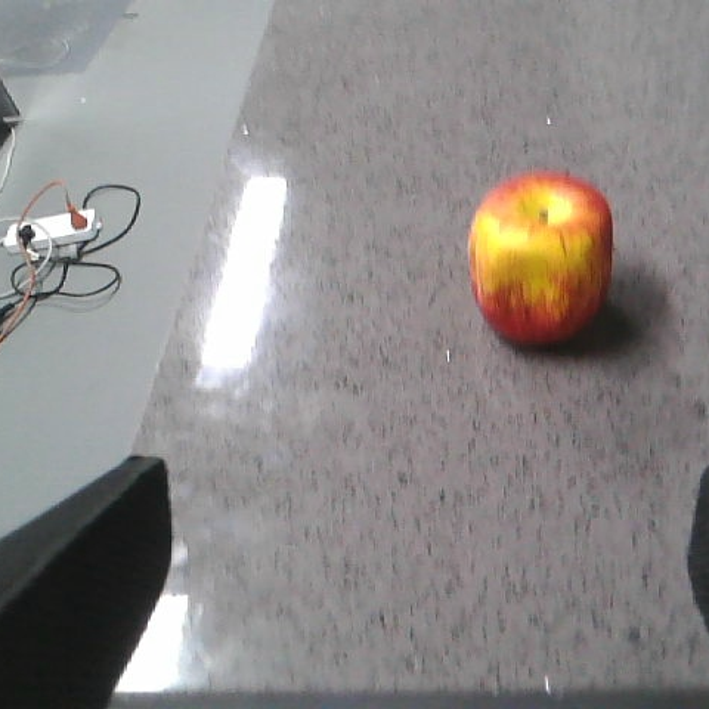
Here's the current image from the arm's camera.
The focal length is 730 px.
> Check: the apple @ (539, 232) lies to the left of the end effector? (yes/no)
no
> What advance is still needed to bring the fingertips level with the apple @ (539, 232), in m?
0.205 metres
